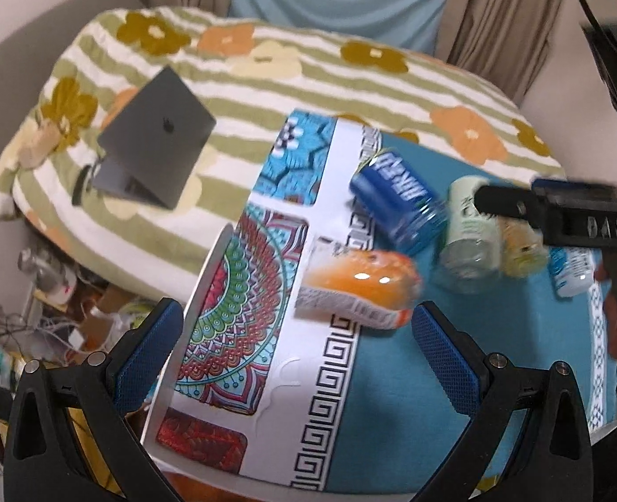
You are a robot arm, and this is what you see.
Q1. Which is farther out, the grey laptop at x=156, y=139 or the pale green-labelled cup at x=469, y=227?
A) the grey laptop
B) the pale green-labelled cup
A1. A

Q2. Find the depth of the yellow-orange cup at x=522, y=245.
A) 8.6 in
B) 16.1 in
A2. A

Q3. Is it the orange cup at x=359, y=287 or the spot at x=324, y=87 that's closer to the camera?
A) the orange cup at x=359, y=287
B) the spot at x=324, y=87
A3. A

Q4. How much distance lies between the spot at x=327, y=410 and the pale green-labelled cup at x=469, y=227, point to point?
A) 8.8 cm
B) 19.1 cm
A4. B

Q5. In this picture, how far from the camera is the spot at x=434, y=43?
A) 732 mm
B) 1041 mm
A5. B

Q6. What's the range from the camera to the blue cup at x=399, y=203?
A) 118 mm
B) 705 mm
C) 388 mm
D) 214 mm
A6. D

